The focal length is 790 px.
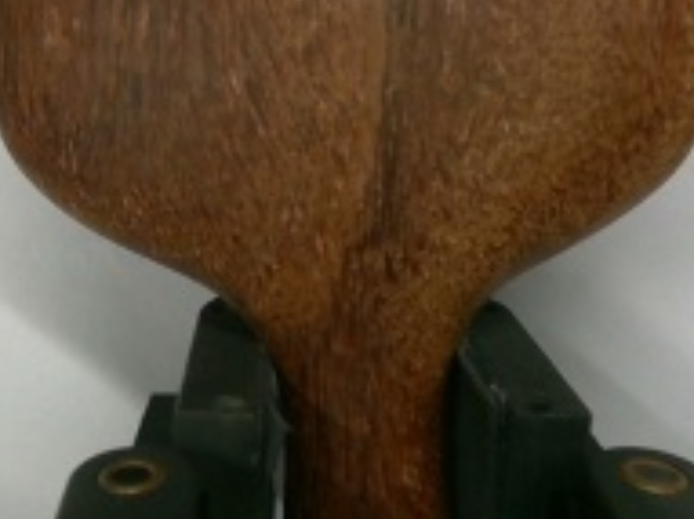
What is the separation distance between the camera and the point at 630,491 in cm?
6.6

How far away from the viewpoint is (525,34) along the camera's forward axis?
73 mm

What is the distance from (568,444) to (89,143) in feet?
0.166

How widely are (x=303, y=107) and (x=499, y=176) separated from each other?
1.9cm

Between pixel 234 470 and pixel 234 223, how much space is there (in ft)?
0.074

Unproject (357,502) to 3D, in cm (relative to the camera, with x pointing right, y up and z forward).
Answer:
(0.1, -2.4, 7.6)

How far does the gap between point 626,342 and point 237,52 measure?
0.230 ft

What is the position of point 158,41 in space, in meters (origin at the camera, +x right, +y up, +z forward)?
(-0.017, 0.020, 0.071)

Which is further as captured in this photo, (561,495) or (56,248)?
(56,248)

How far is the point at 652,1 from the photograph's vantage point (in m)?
0.074

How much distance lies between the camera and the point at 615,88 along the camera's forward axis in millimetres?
74

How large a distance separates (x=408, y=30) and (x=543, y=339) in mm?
55

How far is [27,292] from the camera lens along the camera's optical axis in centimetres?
11.0

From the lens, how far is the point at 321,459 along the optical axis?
0.250 feet

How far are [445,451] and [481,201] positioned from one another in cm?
2.5

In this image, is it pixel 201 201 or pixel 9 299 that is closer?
pixel 201 201

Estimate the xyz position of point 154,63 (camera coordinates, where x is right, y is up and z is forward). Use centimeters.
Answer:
(-1.7, 1.8, 7.1)

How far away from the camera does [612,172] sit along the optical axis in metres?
0.076

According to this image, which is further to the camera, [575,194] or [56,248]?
[56,248]

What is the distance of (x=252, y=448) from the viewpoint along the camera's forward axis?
0.222ft

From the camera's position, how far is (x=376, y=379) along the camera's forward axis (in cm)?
7.6
